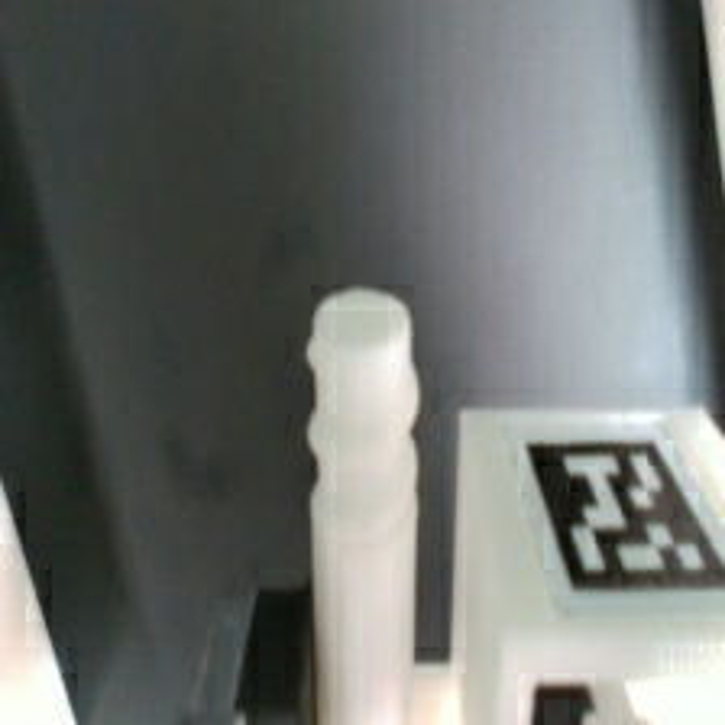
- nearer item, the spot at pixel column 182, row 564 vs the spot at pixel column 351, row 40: the spot at pixel column 351, row 40
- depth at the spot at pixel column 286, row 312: 15.8 centimetres
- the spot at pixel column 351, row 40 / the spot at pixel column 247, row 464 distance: 8.1 centimetres
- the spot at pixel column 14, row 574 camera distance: 16.9 centimetres
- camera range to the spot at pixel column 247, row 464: 16.7 centimetres
